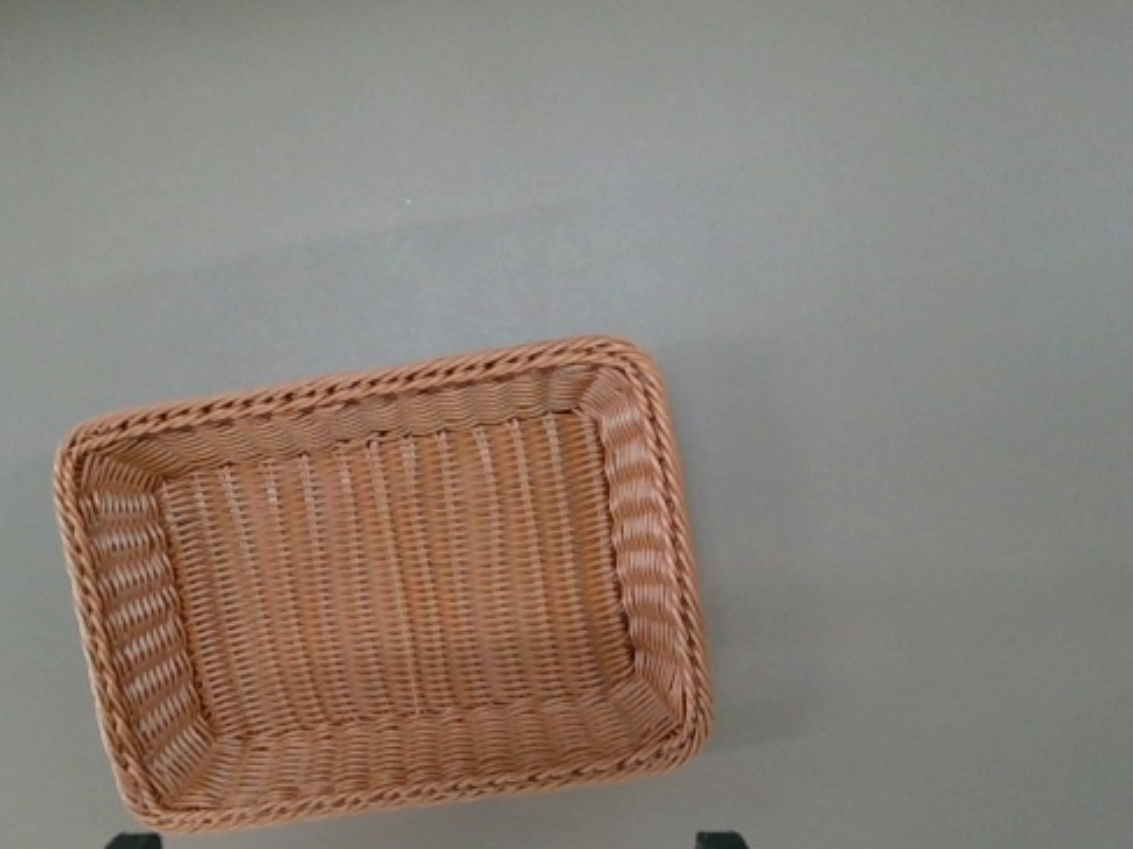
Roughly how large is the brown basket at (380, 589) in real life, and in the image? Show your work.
Physical size ~ 34.6 cm
Edge pixels: (85, 640), (687, 543)
Size in pixels = sqrt((687 - 85)**2 + (640 - 543)**2) = 610 px
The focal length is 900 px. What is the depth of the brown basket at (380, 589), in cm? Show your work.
Distance from the camera = focal length * physical size / size in pixels = 900 * 34.6 / 610 = 51.0 cm
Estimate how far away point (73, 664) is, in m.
0.579
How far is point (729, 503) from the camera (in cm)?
54.9
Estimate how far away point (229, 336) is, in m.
0.556
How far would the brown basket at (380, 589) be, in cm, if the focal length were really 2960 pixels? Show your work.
Distance from the camera = focal length * physical size / size in pixels = 2960 * 34.6 / 610 = 167.9 cm
